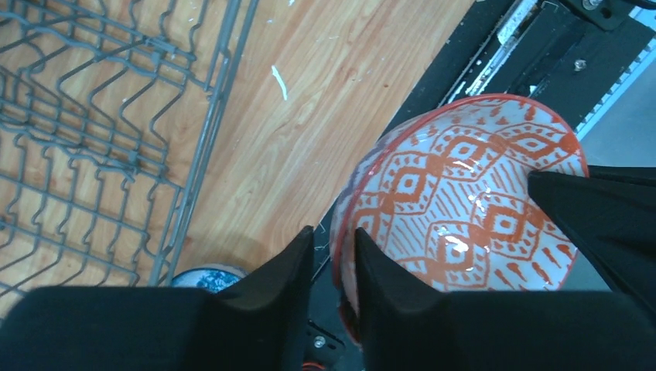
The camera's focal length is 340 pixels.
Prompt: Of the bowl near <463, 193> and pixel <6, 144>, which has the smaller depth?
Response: bowl near <463, 193>

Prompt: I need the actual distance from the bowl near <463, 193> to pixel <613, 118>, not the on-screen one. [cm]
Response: 26.1

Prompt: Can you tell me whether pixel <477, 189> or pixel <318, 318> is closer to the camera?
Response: pixel <477, 189>

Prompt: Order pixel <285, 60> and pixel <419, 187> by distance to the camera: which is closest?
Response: pixel <419, 187>

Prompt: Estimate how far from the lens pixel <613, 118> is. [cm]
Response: 31.4

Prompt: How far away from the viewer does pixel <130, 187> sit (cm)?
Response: 36.3

